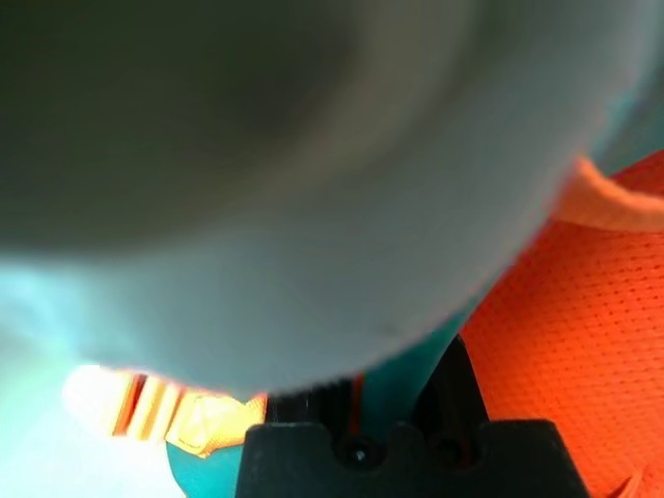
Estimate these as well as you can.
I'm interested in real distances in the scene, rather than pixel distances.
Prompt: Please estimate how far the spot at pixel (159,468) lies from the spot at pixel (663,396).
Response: about 20.4 cm

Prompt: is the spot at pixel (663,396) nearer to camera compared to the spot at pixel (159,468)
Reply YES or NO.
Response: YES

